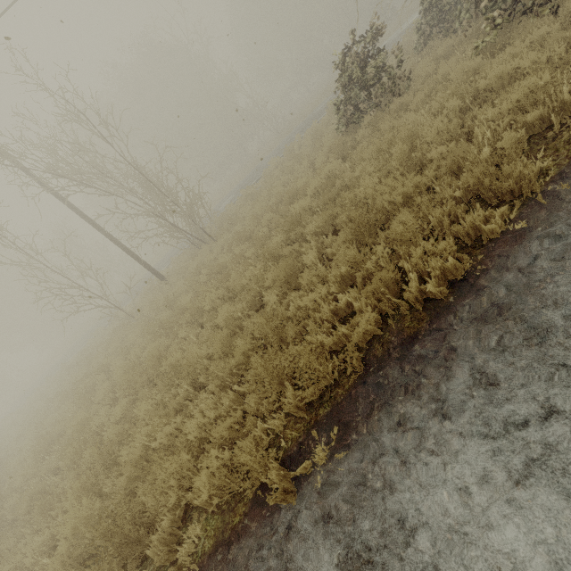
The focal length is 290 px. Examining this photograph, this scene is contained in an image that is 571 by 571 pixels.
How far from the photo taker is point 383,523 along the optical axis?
2443 mm

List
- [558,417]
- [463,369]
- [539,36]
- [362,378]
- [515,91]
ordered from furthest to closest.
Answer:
[539,36] > [515,91] > [362,378] > [463,369] > [558,417]

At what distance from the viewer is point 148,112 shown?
30.6 meters

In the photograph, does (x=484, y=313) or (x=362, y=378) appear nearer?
(x=484, y=313)

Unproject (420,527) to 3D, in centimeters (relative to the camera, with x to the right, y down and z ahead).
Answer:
(108, 193, 228)

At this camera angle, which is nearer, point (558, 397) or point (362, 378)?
point (558, 397)

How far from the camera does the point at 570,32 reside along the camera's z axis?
4719mm

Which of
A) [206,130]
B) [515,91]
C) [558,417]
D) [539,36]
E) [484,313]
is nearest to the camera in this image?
[558,417]

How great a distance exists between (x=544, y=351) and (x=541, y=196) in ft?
6.57

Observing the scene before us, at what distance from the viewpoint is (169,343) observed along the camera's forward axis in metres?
8.31

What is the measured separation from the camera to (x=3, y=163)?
10.2 metres

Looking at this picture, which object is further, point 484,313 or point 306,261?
point 306,261

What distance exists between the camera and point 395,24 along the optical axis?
26422 mm

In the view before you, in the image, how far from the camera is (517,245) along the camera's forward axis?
325 centimetres

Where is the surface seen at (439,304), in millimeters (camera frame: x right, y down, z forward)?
(1835, 229, 3404)

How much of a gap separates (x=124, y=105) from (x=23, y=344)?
34.8 m

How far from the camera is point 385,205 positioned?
181 inches

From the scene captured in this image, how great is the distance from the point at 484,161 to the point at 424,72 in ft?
25.6

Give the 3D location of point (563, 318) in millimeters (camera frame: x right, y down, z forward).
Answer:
(2491, 292, 2559)

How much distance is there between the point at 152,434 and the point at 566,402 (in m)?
5.38

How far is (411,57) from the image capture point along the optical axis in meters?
10.9
